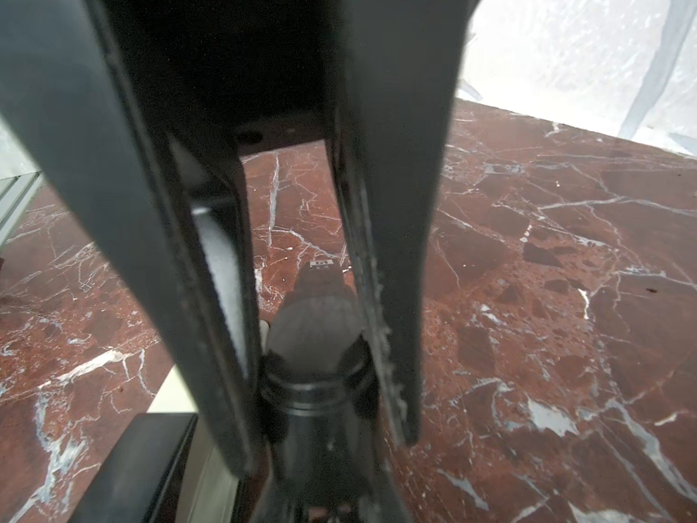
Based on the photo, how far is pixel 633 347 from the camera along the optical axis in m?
0.190

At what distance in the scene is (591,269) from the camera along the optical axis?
0.241 m

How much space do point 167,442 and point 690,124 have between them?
1.891 feet

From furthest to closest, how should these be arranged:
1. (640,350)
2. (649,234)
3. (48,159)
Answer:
(649,234), (640,350), (48,159)

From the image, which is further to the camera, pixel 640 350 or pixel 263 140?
pixel 640 350

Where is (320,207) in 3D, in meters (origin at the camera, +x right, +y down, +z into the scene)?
(-0.031, -0.053, 0.332)

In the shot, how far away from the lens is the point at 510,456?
0.487 feet

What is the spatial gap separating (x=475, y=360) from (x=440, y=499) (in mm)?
74

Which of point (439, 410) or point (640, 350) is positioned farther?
point (640, 350)

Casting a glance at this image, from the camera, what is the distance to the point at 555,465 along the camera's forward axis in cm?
14.5

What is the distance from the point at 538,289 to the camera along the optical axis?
0.745 ft

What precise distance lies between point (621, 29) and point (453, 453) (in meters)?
0.531

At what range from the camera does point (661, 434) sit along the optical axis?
0.155 metres

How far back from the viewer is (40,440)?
0.157 meters

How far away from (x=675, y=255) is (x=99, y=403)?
15.86 inches

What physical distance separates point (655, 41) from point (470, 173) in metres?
0.266

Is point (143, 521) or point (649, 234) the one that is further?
point (649, 234)

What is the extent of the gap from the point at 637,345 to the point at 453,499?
141mm

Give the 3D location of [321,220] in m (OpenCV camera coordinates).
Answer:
(-0.029, -0.038, 0.312)

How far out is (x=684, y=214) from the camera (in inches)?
11.30

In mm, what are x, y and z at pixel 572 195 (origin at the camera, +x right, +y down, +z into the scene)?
(215, -60, 321)

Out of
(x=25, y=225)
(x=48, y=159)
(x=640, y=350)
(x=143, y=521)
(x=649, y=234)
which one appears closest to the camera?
(x=48, y=159)

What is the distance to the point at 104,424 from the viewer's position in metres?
0.163
